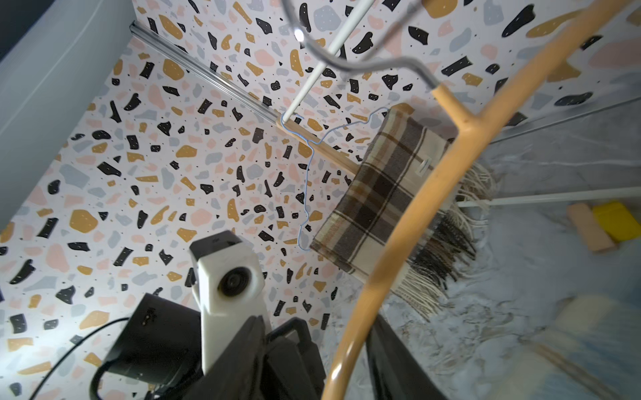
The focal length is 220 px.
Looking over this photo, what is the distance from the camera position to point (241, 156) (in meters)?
0.808

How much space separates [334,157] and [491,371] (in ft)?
1.531

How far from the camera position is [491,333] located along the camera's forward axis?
0.380 metres

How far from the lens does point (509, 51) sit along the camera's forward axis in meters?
0.407

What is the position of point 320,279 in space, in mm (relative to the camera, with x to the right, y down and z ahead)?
(17, 295, 876)

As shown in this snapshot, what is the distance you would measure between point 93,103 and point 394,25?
835 mm

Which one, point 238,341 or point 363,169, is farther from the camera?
point 363,169

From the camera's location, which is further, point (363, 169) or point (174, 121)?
point (174, 121)

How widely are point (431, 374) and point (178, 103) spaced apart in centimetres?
96.4

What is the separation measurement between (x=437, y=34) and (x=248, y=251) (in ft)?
1.681

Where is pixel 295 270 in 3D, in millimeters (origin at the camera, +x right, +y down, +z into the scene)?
(-77, 251, 844)

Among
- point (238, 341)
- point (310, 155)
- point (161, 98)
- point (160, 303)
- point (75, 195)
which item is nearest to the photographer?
point (238, 341)

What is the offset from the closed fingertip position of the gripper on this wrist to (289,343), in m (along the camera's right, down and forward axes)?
(-0.018, 0.040, 0.055)

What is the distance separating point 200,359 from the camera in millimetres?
198

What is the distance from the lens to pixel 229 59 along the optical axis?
68.6 centimetres

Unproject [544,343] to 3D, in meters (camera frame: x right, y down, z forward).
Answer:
(0.330, 0.195, 0.324)

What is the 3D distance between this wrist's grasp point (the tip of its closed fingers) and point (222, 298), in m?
0.071

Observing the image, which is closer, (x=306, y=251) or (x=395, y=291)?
(x=395, y=291)

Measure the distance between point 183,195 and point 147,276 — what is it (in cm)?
24.3

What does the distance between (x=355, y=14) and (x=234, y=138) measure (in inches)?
25.67

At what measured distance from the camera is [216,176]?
0.770 metres

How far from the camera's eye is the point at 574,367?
0.962 feet

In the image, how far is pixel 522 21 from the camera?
1.198 feet

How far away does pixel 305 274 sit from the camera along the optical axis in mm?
857

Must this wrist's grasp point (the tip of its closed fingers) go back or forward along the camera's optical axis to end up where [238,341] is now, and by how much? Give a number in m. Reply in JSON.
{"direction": "back", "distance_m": 0.018}

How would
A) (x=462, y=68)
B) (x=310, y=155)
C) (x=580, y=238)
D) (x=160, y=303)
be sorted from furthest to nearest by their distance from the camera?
(x=310, y=155)
(x=462, y=68)
(x=580, y=238)
(x=160, y=303)

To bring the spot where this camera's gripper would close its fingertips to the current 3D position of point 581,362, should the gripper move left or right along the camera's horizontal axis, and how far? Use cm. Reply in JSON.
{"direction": "right", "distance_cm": 34.2}
